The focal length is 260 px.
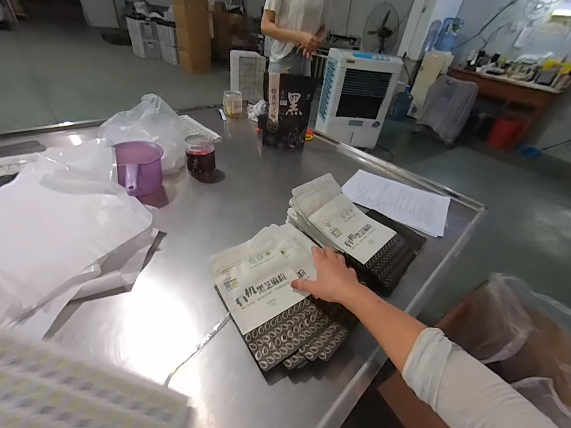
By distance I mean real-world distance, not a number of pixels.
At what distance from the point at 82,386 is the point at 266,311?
0.248 metres

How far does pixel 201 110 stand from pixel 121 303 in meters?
1.124

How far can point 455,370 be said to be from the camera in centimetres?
28.2

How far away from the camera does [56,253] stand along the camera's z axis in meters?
0.480

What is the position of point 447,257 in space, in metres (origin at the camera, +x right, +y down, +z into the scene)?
(0.384, 0.104, 0.613)

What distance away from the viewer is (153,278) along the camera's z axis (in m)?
0.511

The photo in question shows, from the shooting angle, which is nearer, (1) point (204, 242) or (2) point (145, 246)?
(2) point (145, 246)

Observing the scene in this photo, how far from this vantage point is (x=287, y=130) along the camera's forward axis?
0.994m

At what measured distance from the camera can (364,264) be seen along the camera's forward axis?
0.522 m

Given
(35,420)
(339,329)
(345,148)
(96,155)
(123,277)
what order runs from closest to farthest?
1. (35,420)
2. (339,329)
3. (123,277)
4. (96,155)
5. (345,148)

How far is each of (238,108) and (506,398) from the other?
1296 millimetres

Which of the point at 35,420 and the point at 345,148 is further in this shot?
the point at 345,148

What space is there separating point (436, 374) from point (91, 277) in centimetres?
53.5

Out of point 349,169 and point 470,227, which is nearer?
point 470,227

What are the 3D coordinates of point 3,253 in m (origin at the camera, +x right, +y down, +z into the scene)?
(-0.499, 0.069, 0.458)

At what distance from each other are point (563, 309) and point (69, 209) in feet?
4.555

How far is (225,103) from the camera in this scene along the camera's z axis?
1.239 metres

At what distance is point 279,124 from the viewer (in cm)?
97.1

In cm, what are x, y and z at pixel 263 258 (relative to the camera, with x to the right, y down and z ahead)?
(-4.4, 8.6, 50.5)

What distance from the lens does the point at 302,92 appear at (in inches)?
36.78

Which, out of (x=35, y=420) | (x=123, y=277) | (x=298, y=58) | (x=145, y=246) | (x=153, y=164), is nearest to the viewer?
(x=35, y=420)

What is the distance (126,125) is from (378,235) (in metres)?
0.747

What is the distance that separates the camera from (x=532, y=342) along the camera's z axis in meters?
0.868
